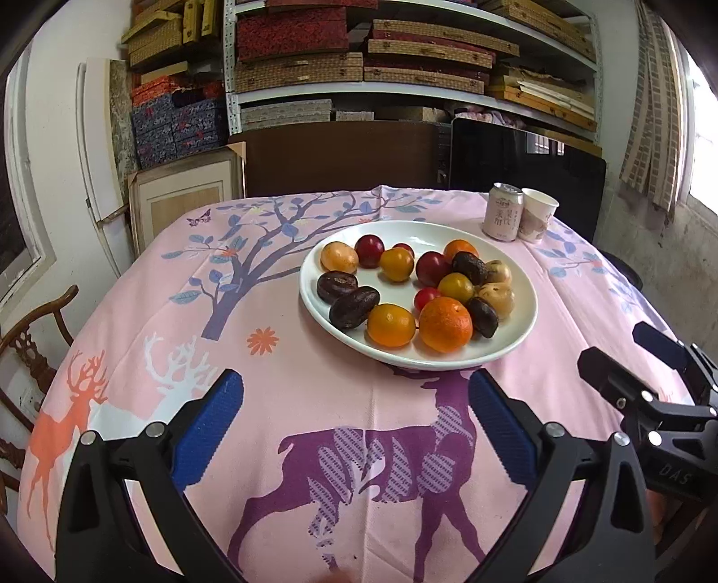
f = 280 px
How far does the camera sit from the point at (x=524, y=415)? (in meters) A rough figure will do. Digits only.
0.07
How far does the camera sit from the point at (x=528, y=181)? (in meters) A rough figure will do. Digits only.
0.99
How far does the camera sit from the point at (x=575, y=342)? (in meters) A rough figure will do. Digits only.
0.23
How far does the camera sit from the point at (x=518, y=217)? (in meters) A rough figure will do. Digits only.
0.39
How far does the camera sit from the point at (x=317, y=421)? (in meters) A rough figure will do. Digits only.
0.19
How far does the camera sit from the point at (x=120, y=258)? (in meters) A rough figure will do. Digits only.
1.00
